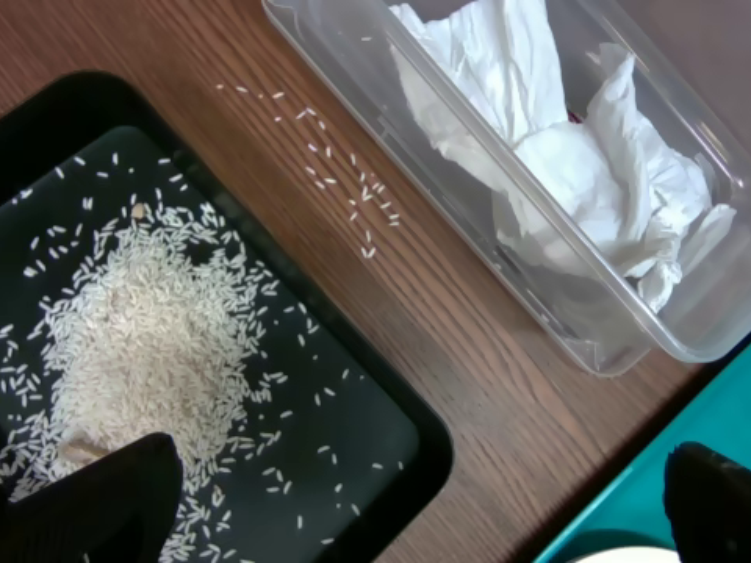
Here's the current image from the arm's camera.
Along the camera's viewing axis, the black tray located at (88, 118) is 277 millimetres out.
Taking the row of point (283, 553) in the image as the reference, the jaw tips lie above it.
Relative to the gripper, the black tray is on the left.
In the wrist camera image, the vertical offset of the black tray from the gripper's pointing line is 33 millimetres up.
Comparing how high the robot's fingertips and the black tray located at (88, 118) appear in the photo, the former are lower.
